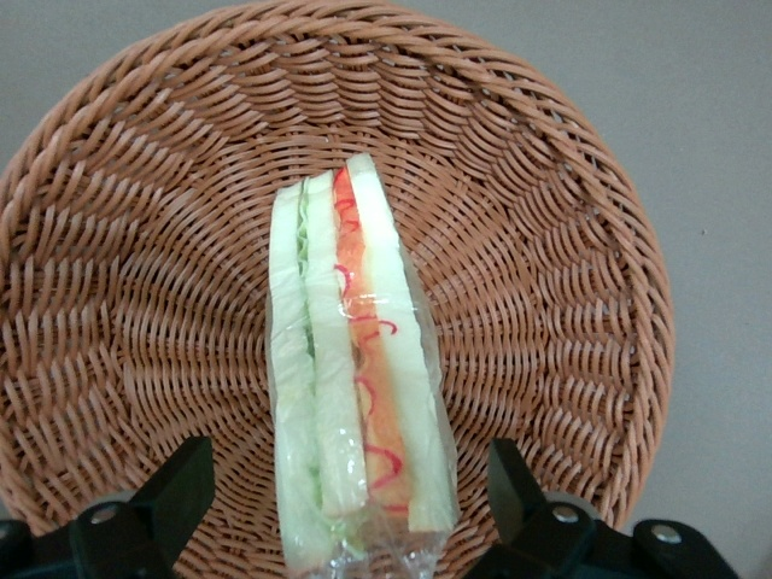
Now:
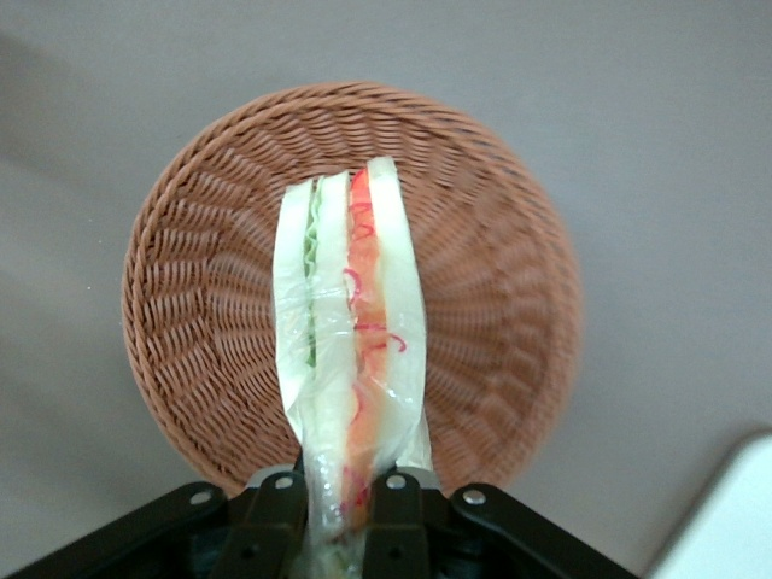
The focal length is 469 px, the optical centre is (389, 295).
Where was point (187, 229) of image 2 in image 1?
[88, 211]
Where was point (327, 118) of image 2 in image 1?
[321, 58]
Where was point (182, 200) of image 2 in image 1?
[80, 164]
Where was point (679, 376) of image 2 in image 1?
[750, 446]
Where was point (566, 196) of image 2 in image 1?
hidden
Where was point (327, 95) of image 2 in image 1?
[327, 17]
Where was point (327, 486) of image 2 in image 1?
moved
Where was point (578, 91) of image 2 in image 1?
[652, 67]
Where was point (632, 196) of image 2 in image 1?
[709, 210]
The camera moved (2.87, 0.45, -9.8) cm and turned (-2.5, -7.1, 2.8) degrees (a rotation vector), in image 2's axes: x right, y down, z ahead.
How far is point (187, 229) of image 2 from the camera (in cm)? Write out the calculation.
Match in image 1: (88, 211)
Lens distortion: small
Without the rotation = (88, 211) rotated by (2.5, 7.1, -2.8) degrees = (159, 209)
Disparity in x = 159 - 187 = -28 px
Pixels from centre = 159 - 389 = -230 px
Depth = (focal length · move right - pixels from centre · move ahead) / disparity = (469 · 2.87 - (-230) · (-9.8)) / (-28) = (1346.03 - 2254) / (-28) = -907.97 / (-28) = 32.4 cm
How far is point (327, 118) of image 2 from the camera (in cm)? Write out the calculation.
Match in image 1: (321, 58)
Lens distortion: small
Without the rotation = (321, 58) rotated by (2.5, 7.1, -2.8) degrees = (367, 37)
Disparity in y = 37 - 118 = -81 px
Pixels from centre = 37 - 295 = -258 px
Depth = (focal length · move down - pixels from centre · move ahead) / disparity = (469 · 0.45 - (-258) · (-9.8)) / (-81) = (211.05 - 2528.4) / (-81) = -2317.35 / (-81) = 28.6 cm
